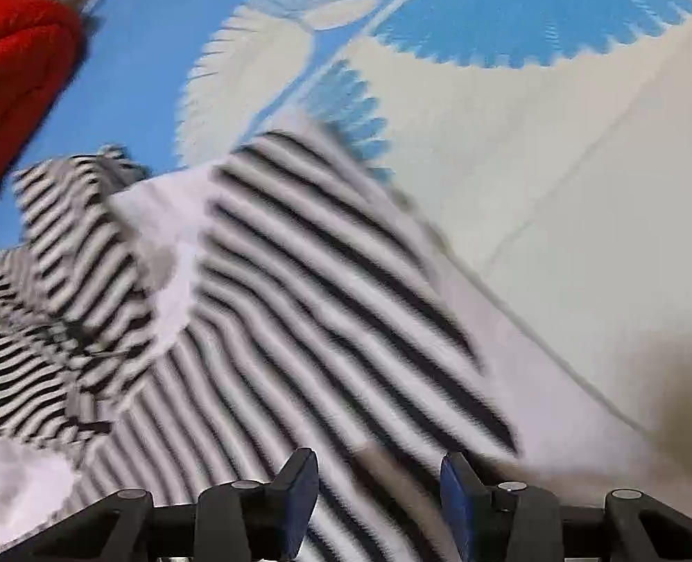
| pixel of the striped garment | (301,305) |
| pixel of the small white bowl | Not in view. |
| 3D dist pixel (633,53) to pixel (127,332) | 12.9 inches. |
